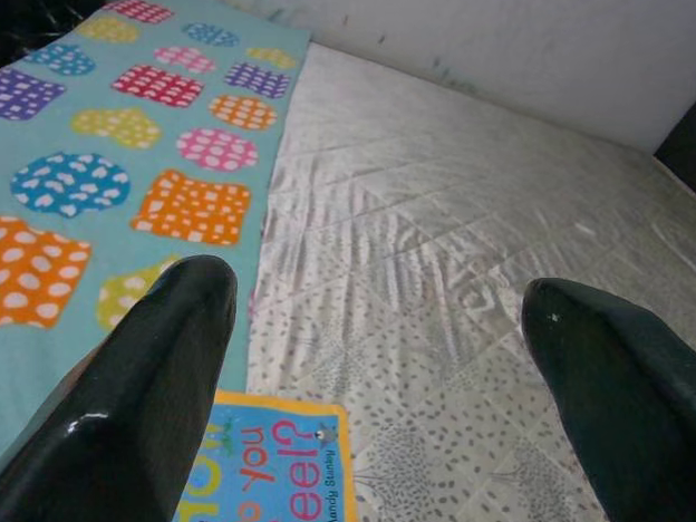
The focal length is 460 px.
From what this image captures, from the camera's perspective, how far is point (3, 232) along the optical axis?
0.477 metres

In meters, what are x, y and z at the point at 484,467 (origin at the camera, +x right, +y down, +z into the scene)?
(0.133, 0.201, 0.440)

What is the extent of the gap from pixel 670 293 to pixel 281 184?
0.735 meters

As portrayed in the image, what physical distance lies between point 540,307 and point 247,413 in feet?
1.171

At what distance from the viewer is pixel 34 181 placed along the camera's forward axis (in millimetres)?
547

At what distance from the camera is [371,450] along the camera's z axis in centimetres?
42.1

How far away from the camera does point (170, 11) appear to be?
1.079 meters

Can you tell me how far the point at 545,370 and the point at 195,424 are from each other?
6.9cm

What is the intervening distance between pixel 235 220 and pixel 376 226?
0.700ft

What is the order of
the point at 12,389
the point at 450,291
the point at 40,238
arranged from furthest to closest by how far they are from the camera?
the point at 450,291
the point at 40,238
the point at 12,389

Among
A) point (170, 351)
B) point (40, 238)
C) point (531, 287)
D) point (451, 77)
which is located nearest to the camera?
point (170, 351)

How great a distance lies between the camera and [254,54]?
3.473 ft

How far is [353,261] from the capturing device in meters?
0.617

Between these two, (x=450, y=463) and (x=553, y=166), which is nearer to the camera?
(x=450, y=463)

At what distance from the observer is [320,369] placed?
472mm

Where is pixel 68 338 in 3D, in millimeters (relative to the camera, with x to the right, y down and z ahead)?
(-251, 70, 411)

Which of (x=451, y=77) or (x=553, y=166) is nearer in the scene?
(x=553, y=166)

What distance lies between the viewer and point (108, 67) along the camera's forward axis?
80.2 centimetres

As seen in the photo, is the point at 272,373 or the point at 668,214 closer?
the point at 272,373

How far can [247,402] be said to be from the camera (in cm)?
40.9

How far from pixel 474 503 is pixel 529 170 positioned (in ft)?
2.810

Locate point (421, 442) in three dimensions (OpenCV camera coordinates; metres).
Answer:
(0.071, 0.176, 0.441)

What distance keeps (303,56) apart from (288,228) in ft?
2.333
